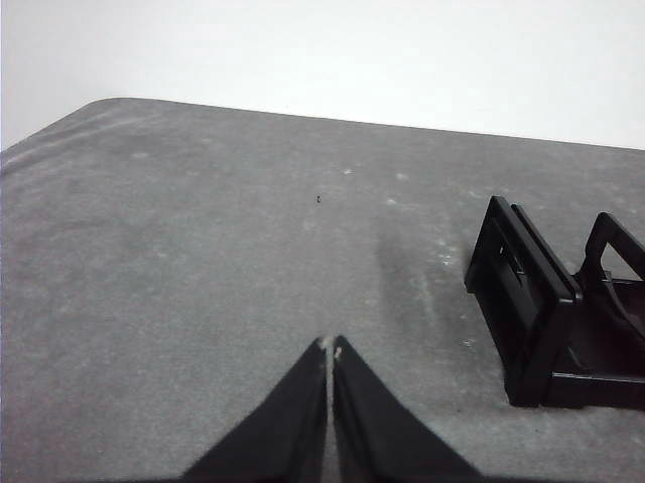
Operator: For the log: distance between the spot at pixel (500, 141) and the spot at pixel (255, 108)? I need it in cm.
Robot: Approximately 37 centimeters.
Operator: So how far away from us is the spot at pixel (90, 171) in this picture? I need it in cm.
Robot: The camera is 48 centimeters from the spot at pixel (90, 171).
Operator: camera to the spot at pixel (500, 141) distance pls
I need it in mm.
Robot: The depth is 682 millimeters.
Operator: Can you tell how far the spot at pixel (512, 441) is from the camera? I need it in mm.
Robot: Looks like 246 millimeters.
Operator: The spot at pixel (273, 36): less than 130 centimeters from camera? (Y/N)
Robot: Y
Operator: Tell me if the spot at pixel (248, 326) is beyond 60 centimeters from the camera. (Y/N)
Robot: N
